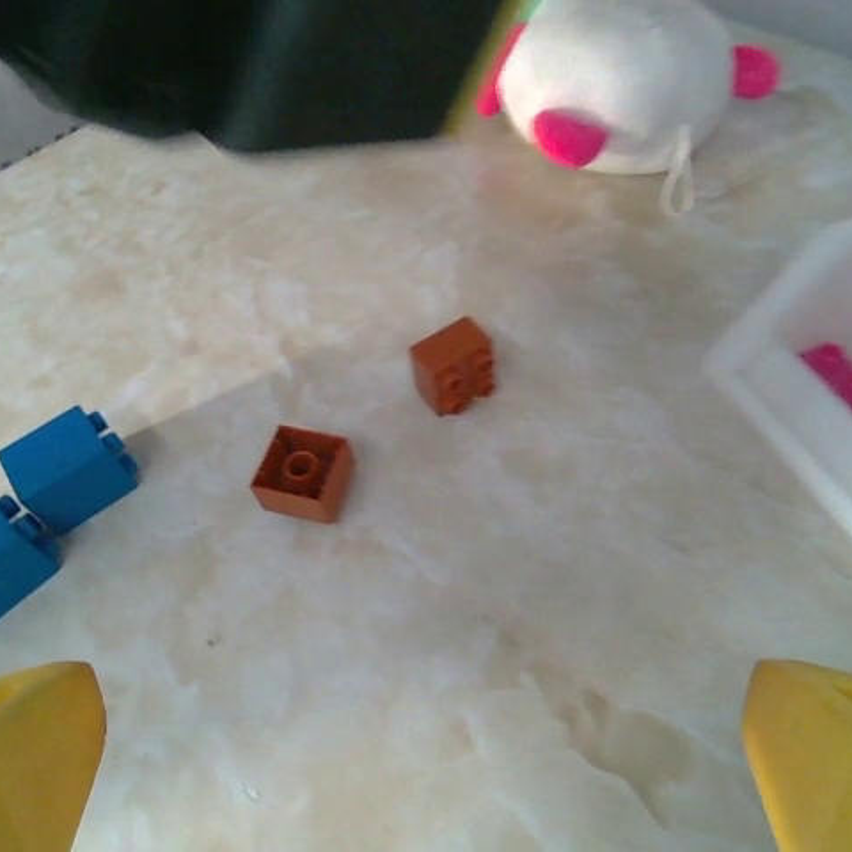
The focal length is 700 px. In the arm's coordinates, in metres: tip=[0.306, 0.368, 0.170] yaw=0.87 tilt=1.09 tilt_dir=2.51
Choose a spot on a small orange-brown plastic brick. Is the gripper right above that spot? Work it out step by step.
Small orange-brown plastic brick: at (300, 474)
Spot straight below the gripper: (481, 841)
Error right in the image ≈ -0.068 m
Error up in the image ≈ 0.134 m
Image right, in the arm's axes = (cos(yaw), sin(yaw)) = (cos(0.87), sin(0.87)) = (0.645, 0.764)
Image up, in the arm's axes = (-sin(yaw), cos(yaw)) = (-0.764, 0.645)
Move = error right × image right + error up × image up = -0.068 × (0.645, 0.764) + 0.134 × (-0.764, 0.645) = (-0.146, 0.034) m
New position = tip + move = (0.306, 0.368) + (-0.146, 0.034) = (0.160, 0.402) m
Length of the move = √((-0.146)² + 0.034²) = 0.150 m
Lined up (within 0.02 m)? 0.150 ≥ 0.02, so no
